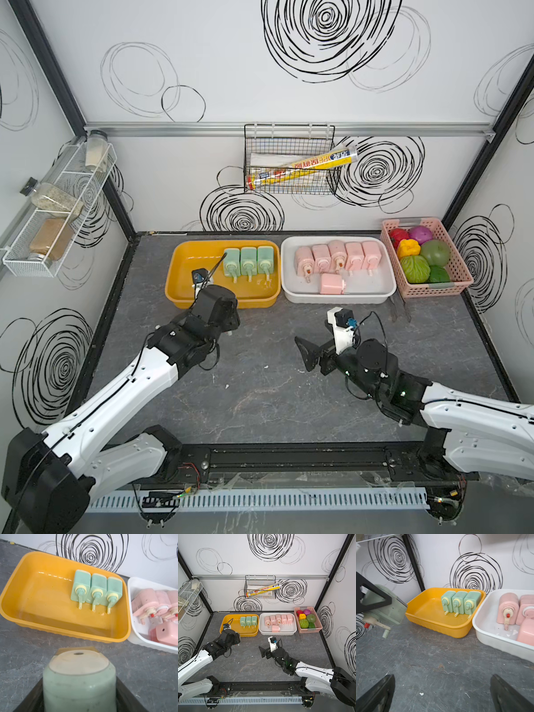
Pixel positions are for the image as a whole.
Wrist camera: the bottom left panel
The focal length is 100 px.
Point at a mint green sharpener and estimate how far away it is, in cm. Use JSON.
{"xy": [79, 682], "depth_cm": 6.0}
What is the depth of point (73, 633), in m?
0.244
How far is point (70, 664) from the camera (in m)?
0.070
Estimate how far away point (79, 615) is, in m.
0.345
